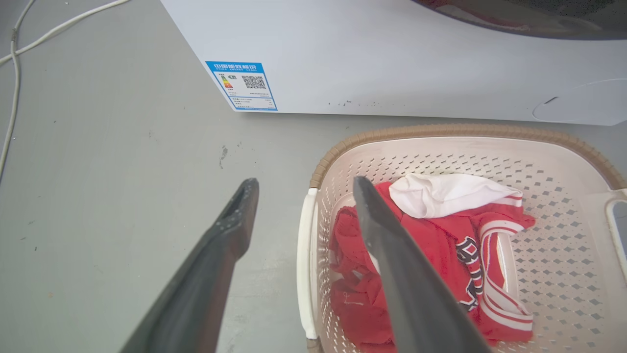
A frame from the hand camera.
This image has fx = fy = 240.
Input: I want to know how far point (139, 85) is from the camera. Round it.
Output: 47 centimeters from the camera.
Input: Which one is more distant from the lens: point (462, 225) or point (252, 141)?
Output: The farther one is point (252, 141).
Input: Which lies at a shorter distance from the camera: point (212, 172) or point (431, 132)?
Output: Point (431, 132) is in front.
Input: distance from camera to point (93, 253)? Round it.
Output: Close to 37 centimeters.
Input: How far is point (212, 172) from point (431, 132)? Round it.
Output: Around 34 centimeters, point to point.
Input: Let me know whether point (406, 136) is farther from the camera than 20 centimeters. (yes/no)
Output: Yes.
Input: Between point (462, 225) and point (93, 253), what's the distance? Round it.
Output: Roughly 55 centimeters.
